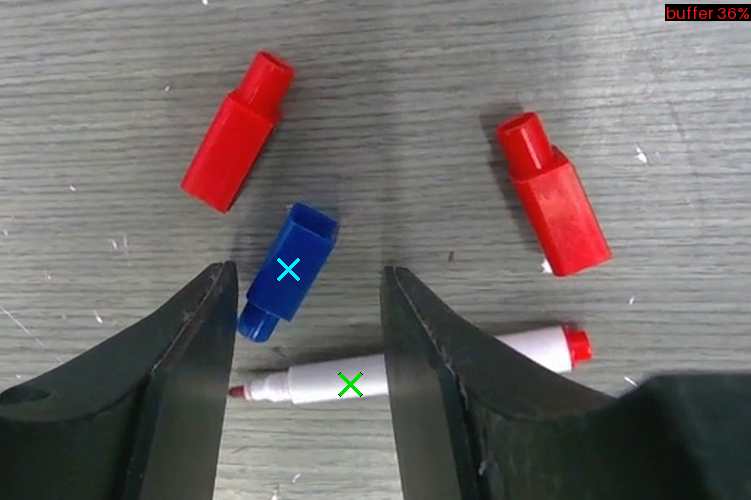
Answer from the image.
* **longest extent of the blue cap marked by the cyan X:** 3.4 centimetres
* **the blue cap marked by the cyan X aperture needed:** 1.2 centimetres
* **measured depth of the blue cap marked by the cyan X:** 14.2 centimetres
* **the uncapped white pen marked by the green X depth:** 15.4 centimetres
